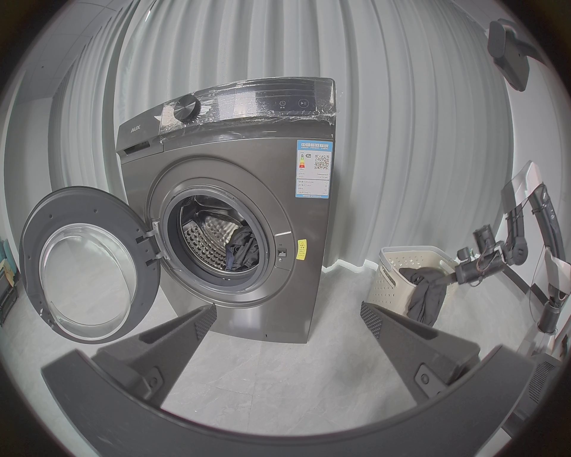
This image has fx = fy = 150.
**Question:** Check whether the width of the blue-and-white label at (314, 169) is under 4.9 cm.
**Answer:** Nope

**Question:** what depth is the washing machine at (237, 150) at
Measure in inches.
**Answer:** It's roughly 11 in from the lens.

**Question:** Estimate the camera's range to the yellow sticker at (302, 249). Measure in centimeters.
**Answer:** Close to 35 cm.

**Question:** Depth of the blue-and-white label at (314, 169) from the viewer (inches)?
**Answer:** About 11 in from the camera.

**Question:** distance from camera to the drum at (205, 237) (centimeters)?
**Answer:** About 70 cm from the camera.

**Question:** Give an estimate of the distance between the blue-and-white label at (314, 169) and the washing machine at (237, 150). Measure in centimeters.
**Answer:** 15 cm

